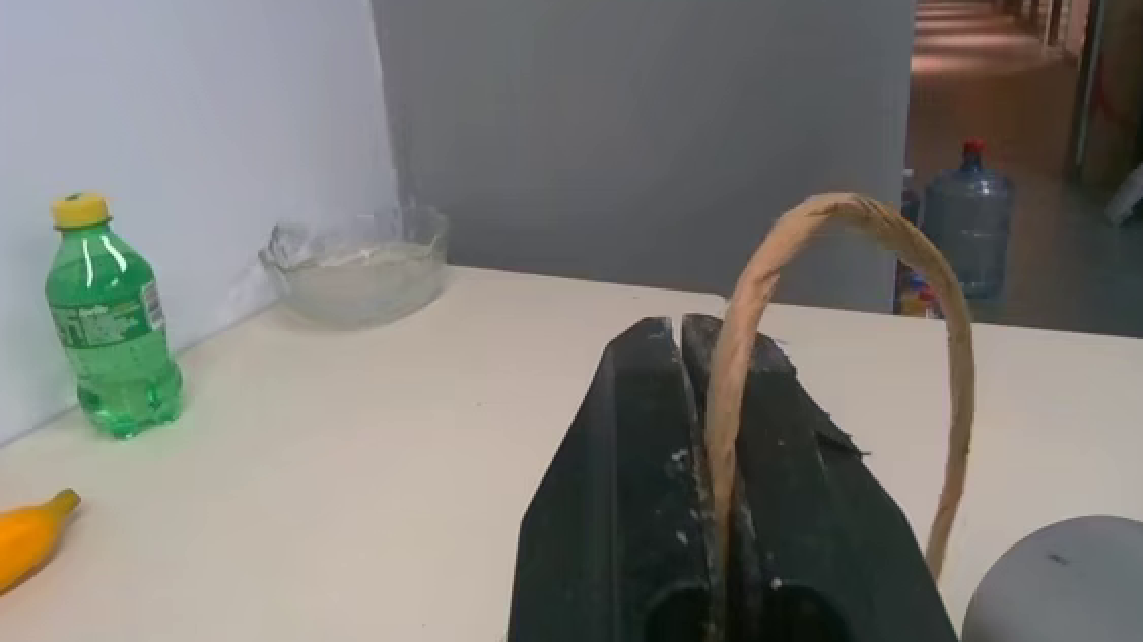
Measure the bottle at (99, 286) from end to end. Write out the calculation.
Real size ≈ 16.3 cm
Opposite edges: (75, 194), (139, 431)
Size in the image = √((139 - 75)² + (431 - 194)²) = 245 px
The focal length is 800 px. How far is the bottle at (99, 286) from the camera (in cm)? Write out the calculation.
Depth = focal length · real size / size in the image = 800 · 16.3 / 245 = 53.2 cm
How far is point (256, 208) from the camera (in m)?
0.709
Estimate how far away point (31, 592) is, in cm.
39.8
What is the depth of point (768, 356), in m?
0.080
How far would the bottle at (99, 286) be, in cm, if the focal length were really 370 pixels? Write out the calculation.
Depth = focal length · real size / size in the image = 370 · 16.3 / 245 = 24.6 cm
